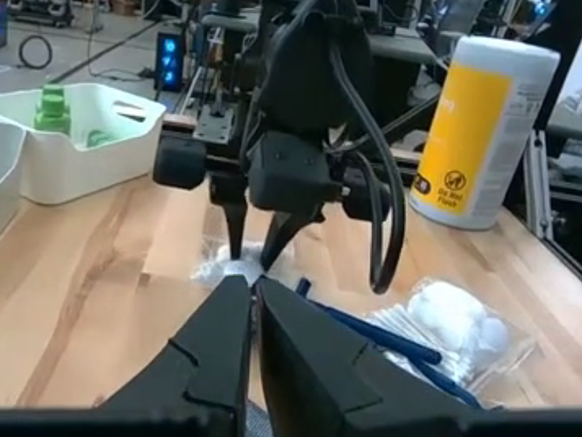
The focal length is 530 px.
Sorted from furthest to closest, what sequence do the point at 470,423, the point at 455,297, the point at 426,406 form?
the point at 455,297
the point at 426,406
the point at 470,423

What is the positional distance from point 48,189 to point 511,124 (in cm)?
50.4

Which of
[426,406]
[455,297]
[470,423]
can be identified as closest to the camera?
[470,423]

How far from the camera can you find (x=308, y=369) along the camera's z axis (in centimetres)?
7.2

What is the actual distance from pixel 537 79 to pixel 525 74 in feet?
0.055

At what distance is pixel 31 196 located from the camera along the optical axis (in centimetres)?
47.8

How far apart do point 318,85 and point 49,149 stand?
28.8cm

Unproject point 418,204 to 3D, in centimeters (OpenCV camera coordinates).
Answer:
(15.7, -1.8, 70.4)

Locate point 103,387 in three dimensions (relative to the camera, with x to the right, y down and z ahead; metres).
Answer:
(-0.117, 0.105, 0.316)

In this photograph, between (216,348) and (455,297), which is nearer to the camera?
(216,348)

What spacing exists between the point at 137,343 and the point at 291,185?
157mm

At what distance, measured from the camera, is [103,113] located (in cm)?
64.2

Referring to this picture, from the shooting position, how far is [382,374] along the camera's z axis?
0.069 meters

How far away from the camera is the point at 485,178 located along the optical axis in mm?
660

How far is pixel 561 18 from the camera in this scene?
2.238 ft

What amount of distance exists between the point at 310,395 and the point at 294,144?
26.7 centimetres

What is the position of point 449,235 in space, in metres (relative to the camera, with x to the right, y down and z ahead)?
(0.177, 0.019, 0.642)

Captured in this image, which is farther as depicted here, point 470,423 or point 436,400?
point 436,400

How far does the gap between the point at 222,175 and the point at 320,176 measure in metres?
0.101

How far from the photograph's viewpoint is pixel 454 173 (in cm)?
66.3

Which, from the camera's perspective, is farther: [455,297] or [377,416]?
[455,297]

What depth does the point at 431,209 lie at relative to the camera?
692 mm

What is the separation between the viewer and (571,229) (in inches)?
34.65
